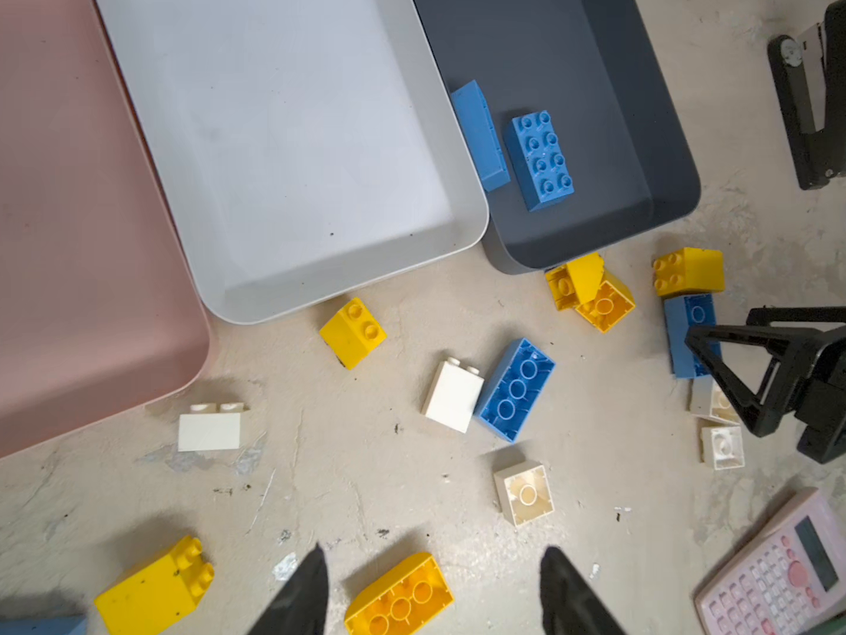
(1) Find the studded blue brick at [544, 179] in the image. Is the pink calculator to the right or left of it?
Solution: Right
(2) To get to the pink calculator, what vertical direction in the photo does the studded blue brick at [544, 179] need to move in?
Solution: Down
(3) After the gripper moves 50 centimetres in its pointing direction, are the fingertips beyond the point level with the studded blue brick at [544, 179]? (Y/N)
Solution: Y
